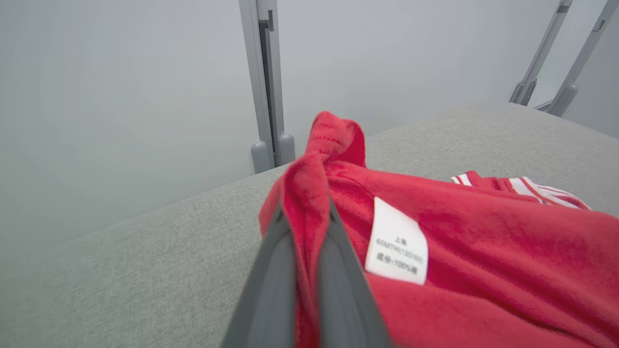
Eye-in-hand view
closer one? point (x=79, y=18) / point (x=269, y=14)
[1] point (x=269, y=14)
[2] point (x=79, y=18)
2
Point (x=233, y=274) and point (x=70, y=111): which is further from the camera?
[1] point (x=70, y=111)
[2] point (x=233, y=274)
1
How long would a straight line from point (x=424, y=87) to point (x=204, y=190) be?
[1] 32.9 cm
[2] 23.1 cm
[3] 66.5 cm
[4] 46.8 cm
3
